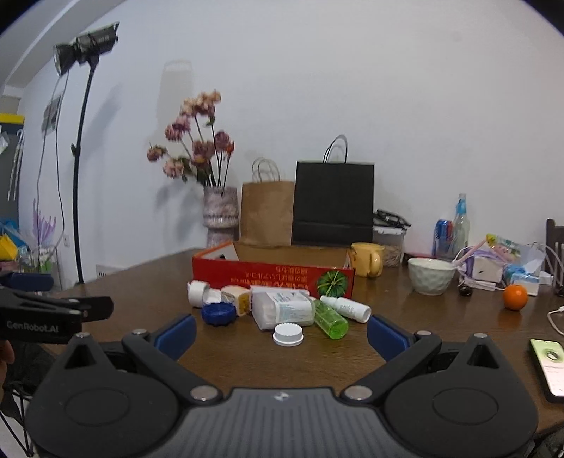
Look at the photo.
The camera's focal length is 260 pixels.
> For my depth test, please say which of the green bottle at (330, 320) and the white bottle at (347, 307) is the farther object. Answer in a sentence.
Between the green bottle at (330, 320) and the white bottle at (347, 307), the object deeper in the scene is the white bottle.
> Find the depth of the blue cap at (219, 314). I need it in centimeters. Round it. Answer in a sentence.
In this image, the depth of the blue cap at (219, 314) is roughly 38cm.
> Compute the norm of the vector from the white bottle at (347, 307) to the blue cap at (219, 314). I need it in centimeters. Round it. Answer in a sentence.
Measured point to point, the white bottle at (347, 307) and the blue cap at (219, 314) are 21cm apart.
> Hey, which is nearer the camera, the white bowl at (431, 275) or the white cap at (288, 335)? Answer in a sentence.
The nearer to the camera, of the white bowl at (431, 275) and the white cap at (288, 335), is the white cap.
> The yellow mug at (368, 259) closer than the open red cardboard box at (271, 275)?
No.
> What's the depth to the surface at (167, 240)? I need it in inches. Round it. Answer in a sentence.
In this image, the depth of the surface at (167, 240) is roughly 44in.
